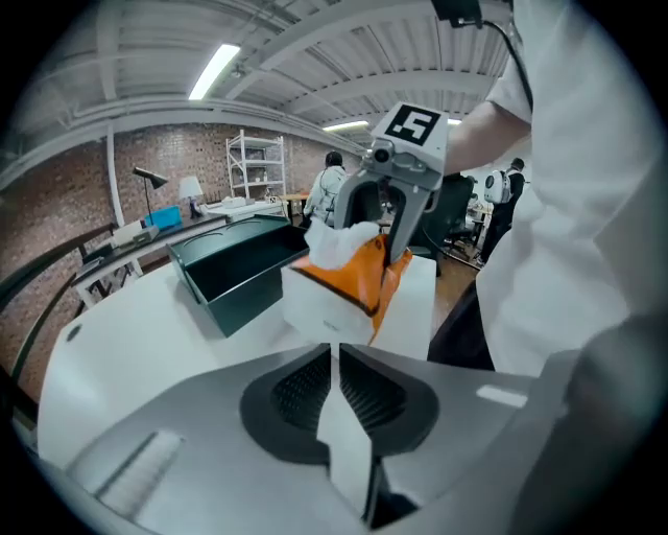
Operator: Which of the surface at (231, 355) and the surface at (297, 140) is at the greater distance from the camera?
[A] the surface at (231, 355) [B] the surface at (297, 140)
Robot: [B]
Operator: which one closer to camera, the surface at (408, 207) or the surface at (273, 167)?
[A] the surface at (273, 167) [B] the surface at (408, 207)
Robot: [B]
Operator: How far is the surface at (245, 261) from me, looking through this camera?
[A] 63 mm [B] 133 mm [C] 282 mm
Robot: [C]
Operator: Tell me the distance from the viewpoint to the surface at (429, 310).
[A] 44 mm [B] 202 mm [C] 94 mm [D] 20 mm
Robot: [B]
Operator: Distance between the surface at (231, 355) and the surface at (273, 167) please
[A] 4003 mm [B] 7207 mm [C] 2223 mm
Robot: [A]
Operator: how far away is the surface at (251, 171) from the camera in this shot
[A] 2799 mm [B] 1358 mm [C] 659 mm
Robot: [A]
